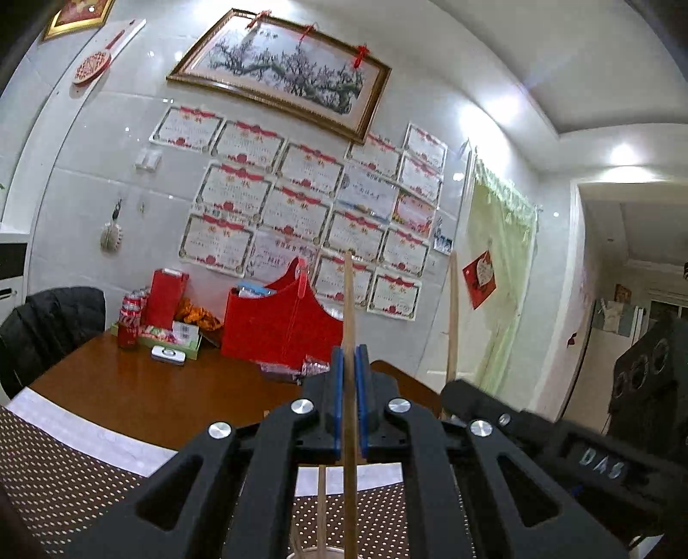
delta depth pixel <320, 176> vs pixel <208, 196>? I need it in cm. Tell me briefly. Something like 16.7 centimeters.
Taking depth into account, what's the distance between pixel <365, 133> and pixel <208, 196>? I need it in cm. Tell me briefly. 72.2 centimeters
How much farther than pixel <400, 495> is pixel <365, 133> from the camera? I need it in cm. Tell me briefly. Around 69.7 centimeters deeper.
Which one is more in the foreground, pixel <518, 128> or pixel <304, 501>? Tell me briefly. Pixel <304, 501> is in front.
